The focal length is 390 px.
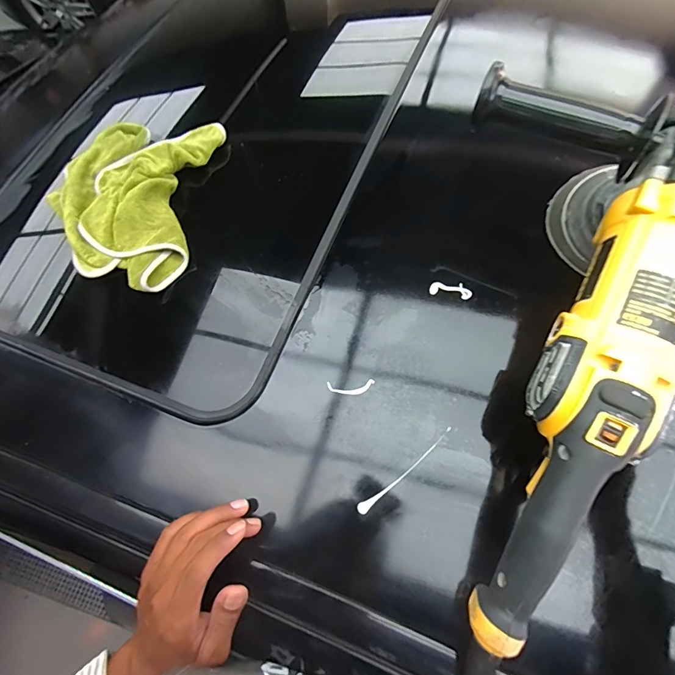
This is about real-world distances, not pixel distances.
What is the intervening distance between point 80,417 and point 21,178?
412mm

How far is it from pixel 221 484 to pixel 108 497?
0.11 meters

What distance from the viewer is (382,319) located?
41.2cm

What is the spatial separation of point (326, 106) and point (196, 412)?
6.620 ft

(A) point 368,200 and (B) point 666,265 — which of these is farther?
(A) point 368,200

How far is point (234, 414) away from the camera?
391 mm

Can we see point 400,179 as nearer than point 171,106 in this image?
Yes

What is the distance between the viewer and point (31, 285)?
1.02 m

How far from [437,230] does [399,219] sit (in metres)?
0.05

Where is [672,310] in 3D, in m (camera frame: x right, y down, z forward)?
(0.228, -0.018, 0.268)

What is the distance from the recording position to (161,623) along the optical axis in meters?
0.28

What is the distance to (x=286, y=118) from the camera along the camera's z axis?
1.86 m

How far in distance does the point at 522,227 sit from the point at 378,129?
229mm

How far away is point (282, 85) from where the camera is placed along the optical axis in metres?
1.74

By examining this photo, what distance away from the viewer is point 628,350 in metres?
0.27

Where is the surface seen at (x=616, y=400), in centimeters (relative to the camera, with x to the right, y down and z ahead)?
(18.4, 4.2, 26.0)

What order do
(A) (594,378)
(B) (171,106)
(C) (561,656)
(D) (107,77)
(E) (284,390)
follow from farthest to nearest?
(B) (171,106), (D) (107,77), (C) (561,656), (E) (284,390), (A) (594,378)

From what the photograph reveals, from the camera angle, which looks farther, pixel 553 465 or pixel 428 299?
pixel 428 299

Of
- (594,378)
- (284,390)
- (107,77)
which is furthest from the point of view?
(107,77)

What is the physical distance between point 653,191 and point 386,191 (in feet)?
0.88

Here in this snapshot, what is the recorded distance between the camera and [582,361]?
0.28 meters

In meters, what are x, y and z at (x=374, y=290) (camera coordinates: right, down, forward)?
(0.040, -0.051, 0.427)

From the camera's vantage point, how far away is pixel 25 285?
100.5cm
